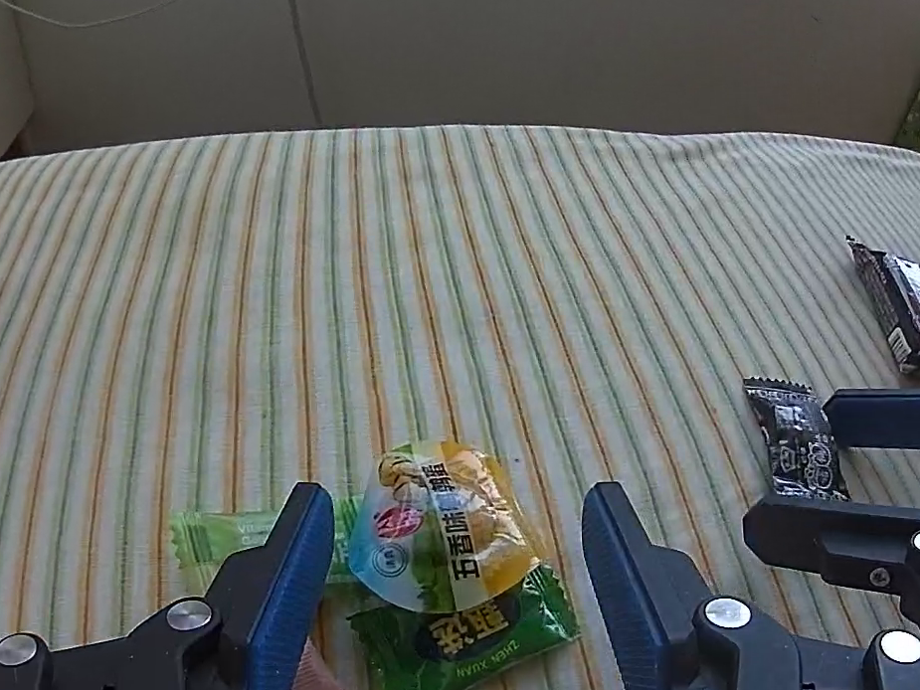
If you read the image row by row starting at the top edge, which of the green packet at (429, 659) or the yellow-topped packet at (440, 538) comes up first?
The yellow-topped packet.
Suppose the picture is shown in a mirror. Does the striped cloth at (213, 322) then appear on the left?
No.
